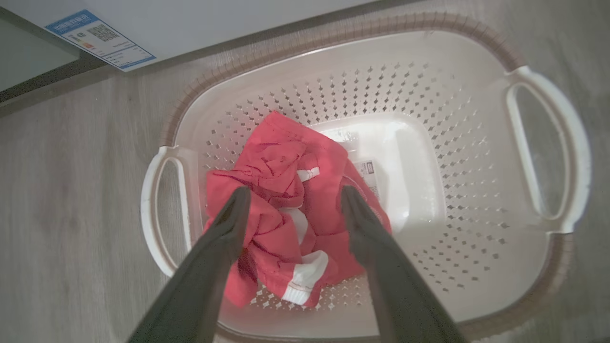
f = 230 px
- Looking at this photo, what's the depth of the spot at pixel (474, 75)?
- 17.7 centimeters.
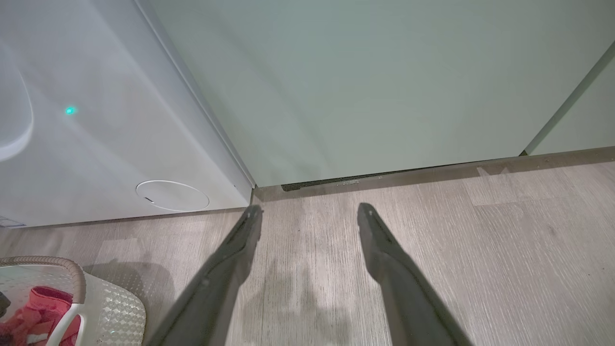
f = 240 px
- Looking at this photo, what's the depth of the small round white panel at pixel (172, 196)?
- 38.7 centimeters.
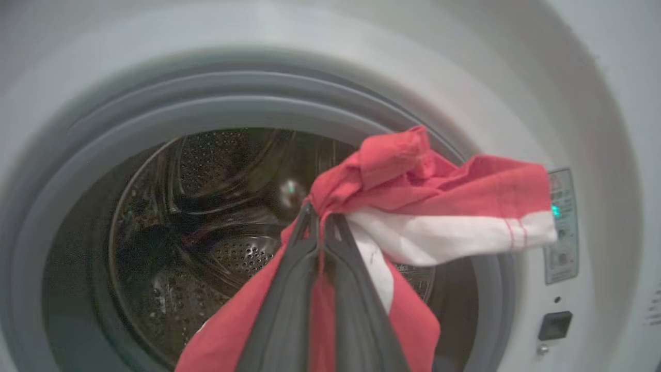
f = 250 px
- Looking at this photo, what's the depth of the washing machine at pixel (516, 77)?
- 12.2 centimeters.
